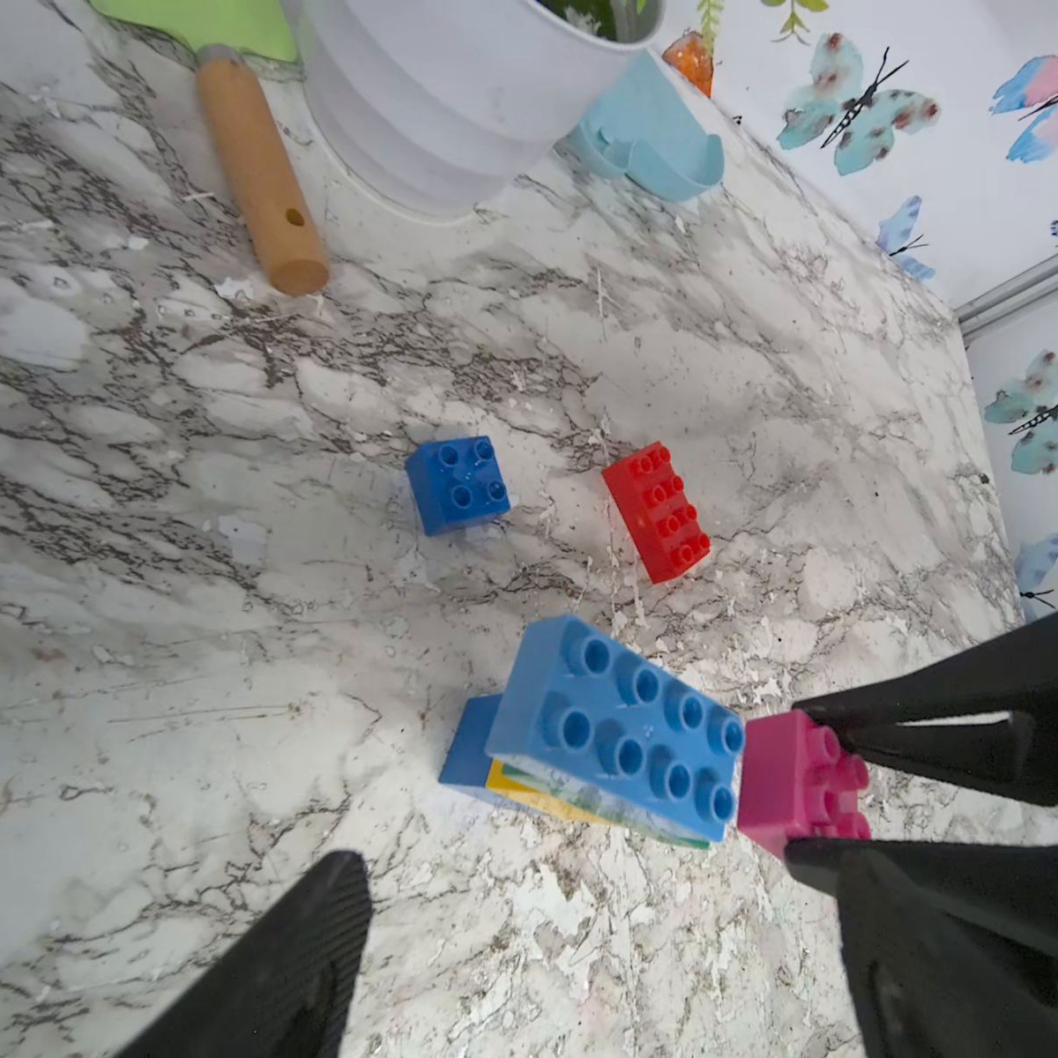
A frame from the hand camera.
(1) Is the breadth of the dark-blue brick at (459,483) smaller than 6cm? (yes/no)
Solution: Yes.
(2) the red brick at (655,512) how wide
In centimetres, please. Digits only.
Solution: 3.7
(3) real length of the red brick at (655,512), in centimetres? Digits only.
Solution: 6.4
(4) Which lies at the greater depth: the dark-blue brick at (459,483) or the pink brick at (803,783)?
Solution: dark-blue brick
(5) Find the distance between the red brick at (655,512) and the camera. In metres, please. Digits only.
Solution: 0.308
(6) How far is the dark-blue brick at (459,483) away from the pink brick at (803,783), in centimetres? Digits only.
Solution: 16.1
